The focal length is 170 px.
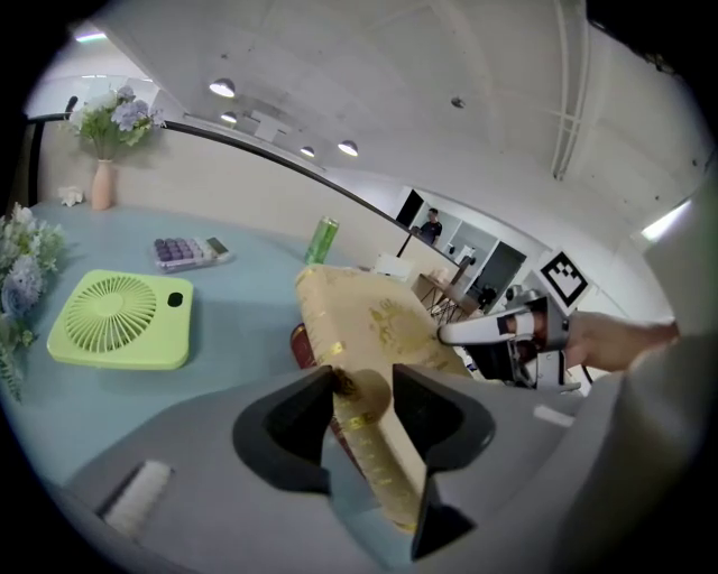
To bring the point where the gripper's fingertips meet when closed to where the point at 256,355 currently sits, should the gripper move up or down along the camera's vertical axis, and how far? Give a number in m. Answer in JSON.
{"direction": "down", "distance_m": 0.036}

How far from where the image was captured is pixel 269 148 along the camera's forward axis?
4.39 meters

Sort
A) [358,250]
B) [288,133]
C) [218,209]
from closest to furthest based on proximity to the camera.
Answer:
[218,209]
[358,250]
[288,133]

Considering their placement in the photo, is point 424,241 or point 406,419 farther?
point 424,241

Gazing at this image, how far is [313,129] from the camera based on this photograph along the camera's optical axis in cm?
412.0

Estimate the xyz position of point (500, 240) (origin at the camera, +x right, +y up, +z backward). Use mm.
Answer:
(3842, 1178, -3786)

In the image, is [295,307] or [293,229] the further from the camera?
[293,229]

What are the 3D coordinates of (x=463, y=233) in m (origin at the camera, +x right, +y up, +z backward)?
(3.055, 1.474, -4.459)

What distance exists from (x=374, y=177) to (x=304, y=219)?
4578mm

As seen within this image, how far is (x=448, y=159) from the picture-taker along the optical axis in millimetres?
2810

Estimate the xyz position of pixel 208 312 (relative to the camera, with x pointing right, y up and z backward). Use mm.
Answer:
(-210, -40, -184)

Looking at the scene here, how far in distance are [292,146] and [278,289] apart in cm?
662.2

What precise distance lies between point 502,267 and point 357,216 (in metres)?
5.08

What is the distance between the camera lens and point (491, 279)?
4.16 meters

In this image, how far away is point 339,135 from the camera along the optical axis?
4.20m

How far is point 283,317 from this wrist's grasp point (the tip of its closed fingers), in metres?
0.20

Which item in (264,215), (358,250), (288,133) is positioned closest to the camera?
(264,215)

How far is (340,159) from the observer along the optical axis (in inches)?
195.82

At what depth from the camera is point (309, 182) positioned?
557 millimetres

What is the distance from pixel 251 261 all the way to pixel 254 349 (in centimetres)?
23.9

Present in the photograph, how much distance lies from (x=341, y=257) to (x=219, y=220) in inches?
18.95

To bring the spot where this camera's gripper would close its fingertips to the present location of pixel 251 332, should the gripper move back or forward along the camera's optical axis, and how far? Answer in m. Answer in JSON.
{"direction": "forward", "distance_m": 0.094}

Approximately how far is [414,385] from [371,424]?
0.04 m

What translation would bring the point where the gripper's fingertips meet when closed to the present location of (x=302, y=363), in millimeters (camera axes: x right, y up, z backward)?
(-79, -44, -77)

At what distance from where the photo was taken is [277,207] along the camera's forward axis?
0.54m

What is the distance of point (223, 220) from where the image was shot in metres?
0.45

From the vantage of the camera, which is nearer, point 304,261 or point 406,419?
point 406,419
